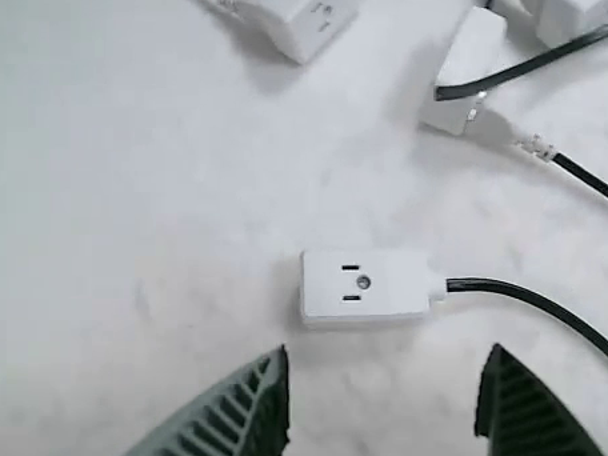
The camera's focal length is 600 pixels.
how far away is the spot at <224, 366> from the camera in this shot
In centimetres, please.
Approx. 22.5 cm.
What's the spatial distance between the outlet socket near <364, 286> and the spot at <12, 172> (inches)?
Approx. 6.4 in.
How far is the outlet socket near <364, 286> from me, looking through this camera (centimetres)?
Approx. 21.7 cm.
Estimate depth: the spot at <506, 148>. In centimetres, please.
Approx. 23.5 cm.
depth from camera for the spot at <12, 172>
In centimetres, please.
Approx. 26.8 cm.
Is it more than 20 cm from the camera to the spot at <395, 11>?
Yep.
